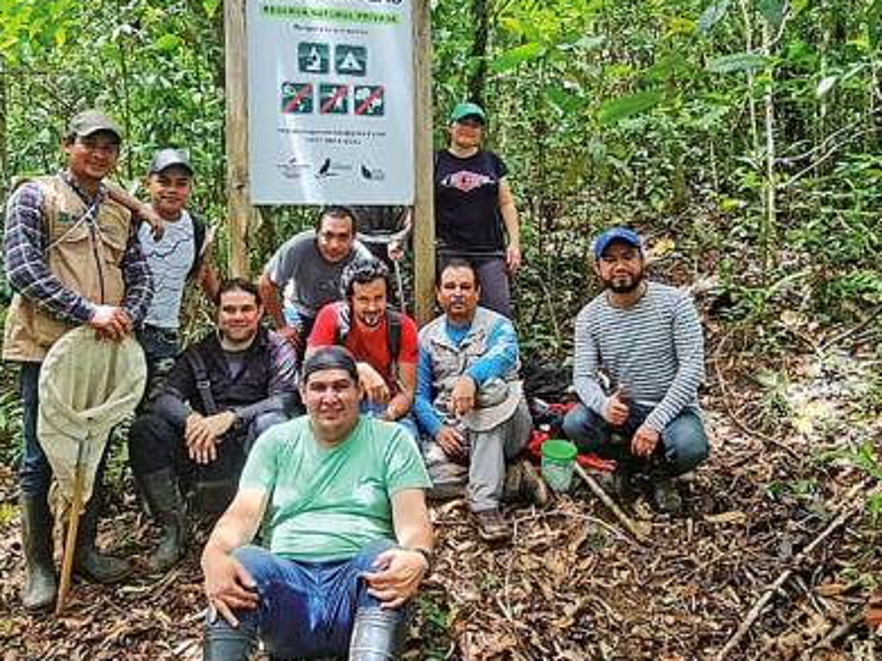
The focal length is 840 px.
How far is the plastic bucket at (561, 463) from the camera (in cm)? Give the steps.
Edges: (558, 438), (558, 494)
Actual size ≈ 29.3 cm
Size in the image = 494 − 438 = 56 px
Depth = focal length × actual size / size in the image = 840 × 29.3 / 56 = 439.5 cm
